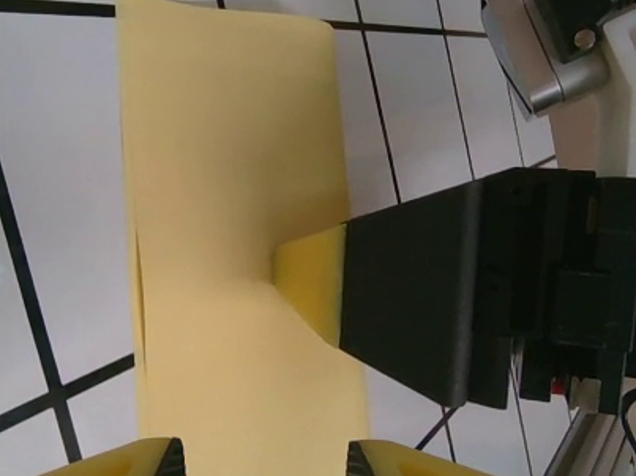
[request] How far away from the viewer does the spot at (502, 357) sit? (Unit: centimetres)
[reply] It's about 16.6cm away.
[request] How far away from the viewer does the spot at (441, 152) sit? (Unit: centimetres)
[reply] It's about 36.0cm away.
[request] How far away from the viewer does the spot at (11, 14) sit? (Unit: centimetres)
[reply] It's about 15.3cm away.
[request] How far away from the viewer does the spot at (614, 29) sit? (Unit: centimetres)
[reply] It's about 18.2cm away.
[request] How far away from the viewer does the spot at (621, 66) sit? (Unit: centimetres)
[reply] It's about 18.0cm away.
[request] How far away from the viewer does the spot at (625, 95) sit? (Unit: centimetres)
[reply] It's about 17.9cm away.
